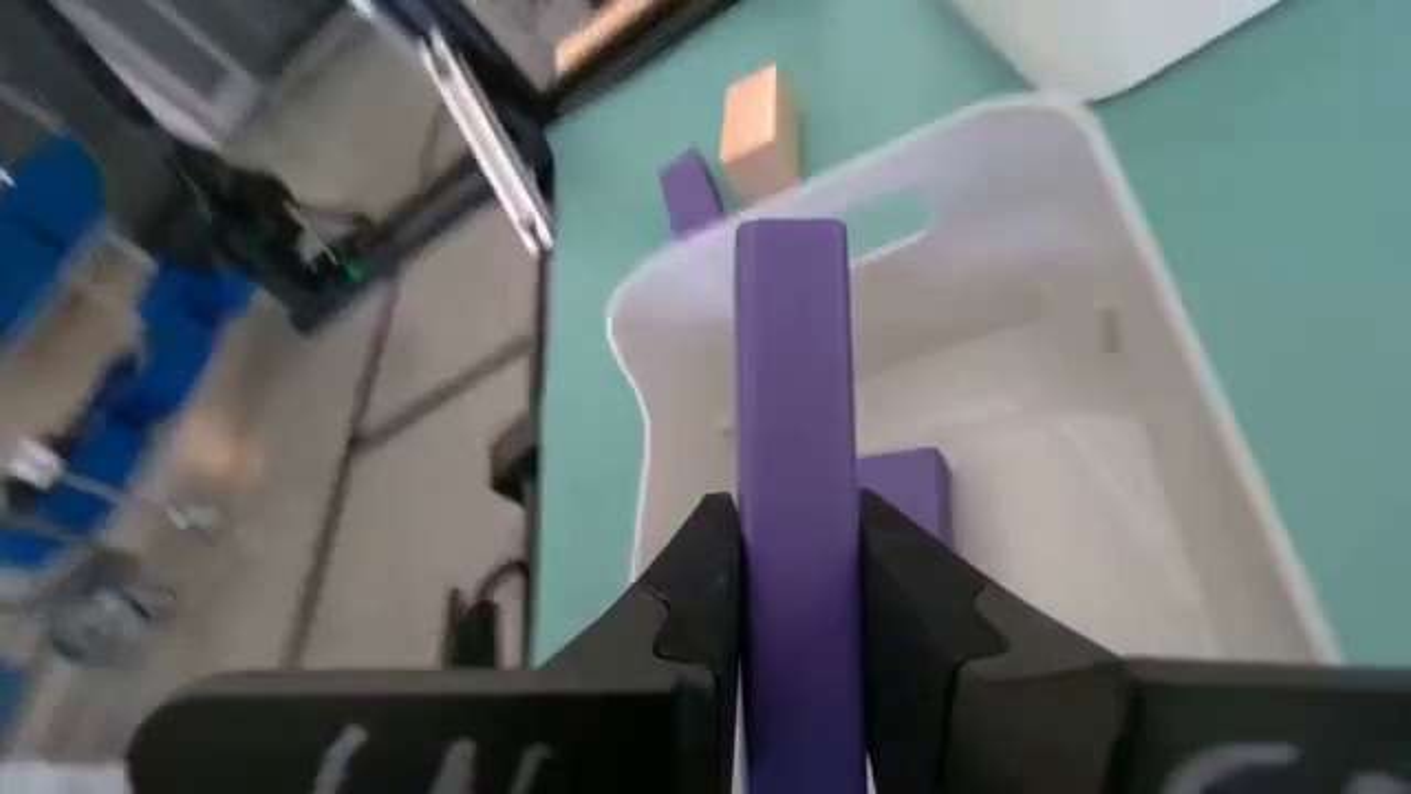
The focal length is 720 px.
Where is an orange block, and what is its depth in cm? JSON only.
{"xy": [761, 120], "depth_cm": 32.4}
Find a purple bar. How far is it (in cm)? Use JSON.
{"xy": [790, 252], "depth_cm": 9.2}
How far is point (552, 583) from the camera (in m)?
0.29
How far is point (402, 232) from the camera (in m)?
0.57
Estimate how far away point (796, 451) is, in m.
0.09
